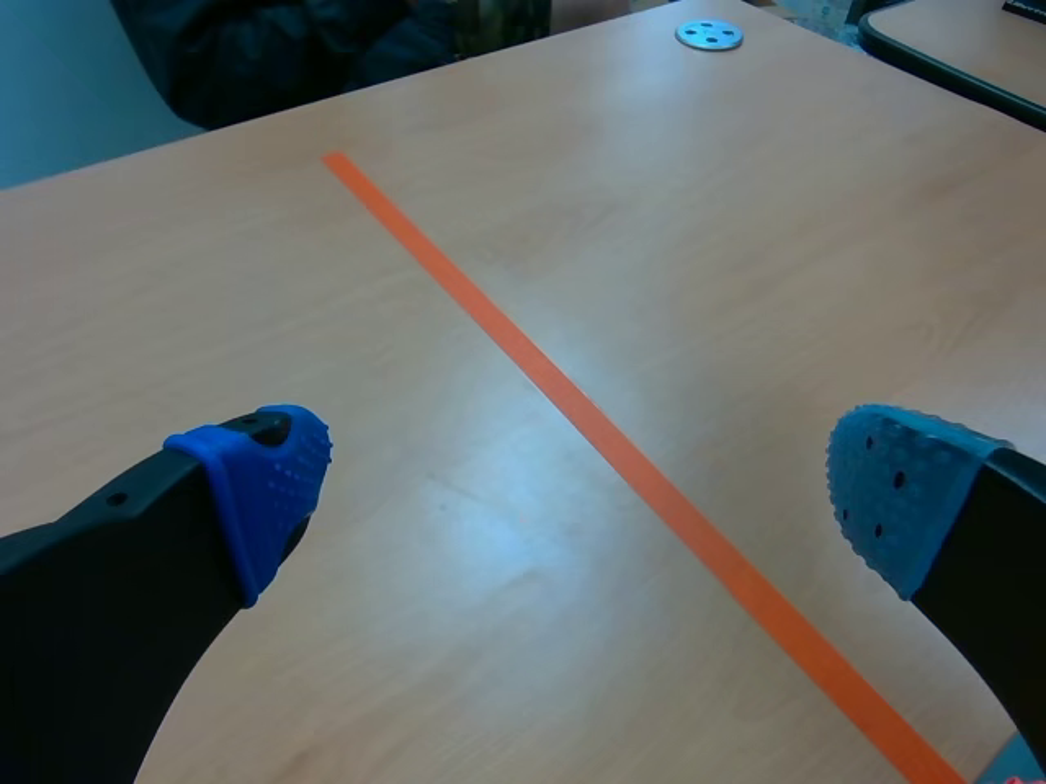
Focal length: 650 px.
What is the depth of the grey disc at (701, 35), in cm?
76.6
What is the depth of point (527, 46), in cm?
69.8
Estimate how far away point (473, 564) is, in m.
0.319
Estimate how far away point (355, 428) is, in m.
0.368
